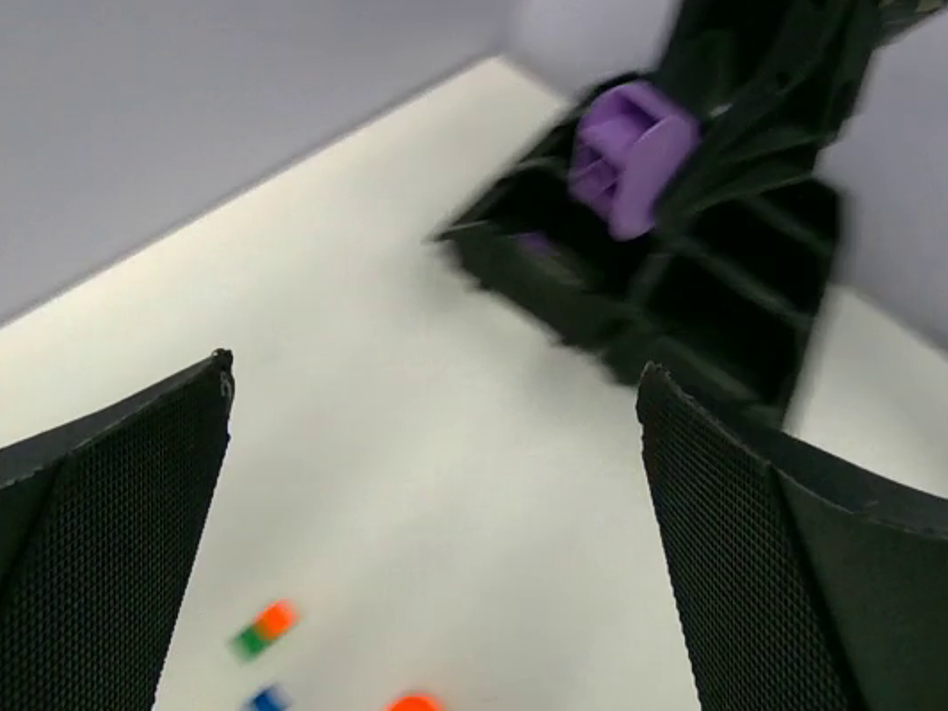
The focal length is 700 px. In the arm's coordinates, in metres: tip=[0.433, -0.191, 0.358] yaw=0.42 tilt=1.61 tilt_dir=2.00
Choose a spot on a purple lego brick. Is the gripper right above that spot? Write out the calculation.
Purple lego brick: at (637, 137)
Where the gripper would land: (307, 705)
Gap right in the image ~ 0.090 m
Gap up in the image ~ 0.159 m
Image right, in the arm's axes = (cos(yaw), sin(yaw)) = (cos(0.42), sin(0.42)) = (0.913, 0.408)
Image up, in the arm's axes = (-sin(yaw), cos(yaw)) = (-0.408, 0.913)
Move = gap right * image right + gap up * image up = 0.090 * (0.913, 0.408) + 0.159 * (-0.408, 0.913) = (0.017, 0.182) m
New position = tip + move = (0.433, -0.191) + (0.017, 0.182) = (0.450, -0.009) m
Length of the move = sqrt(0.017**2 + 0.182**2) = 0.183 m
Lined up (within 0.02 m)? 0.183 >= 0.02, so no
